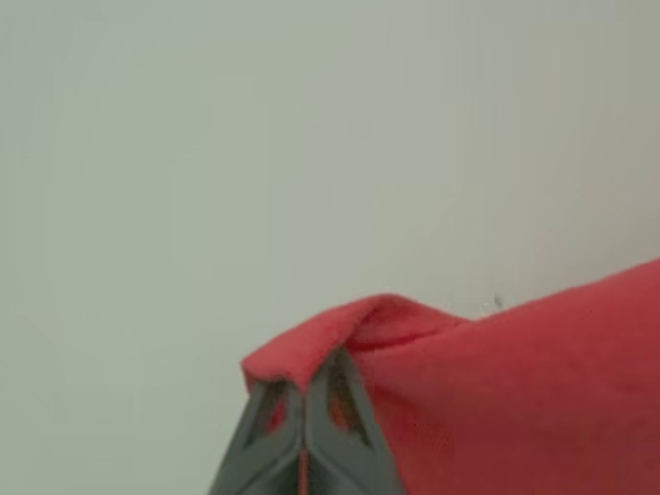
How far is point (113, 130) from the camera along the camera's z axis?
14.23 inches

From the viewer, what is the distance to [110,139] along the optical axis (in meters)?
0.361

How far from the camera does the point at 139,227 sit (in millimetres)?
368

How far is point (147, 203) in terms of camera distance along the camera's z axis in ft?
1.208

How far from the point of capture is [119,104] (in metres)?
0.362

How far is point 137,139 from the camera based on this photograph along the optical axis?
0.365 m

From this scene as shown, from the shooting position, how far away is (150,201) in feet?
1.210

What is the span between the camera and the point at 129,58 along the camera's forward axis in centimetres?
36.2
